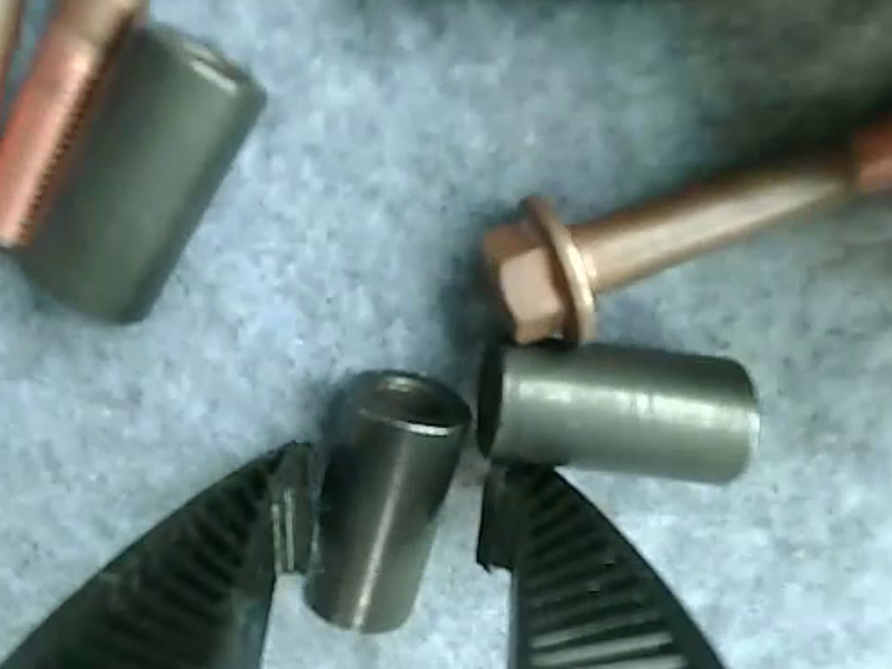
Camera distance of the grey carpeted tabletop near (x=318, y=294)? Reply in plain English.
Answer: Close to 0.116 m.
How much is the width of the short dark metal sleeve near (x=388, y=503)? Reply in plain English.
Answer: Best guess: 0.017 m.
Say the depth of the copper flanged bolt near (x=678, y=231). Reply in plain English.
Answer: About 0.103 m.
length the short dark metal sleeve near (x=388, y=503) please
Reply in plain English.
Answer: 0.037 m or so.
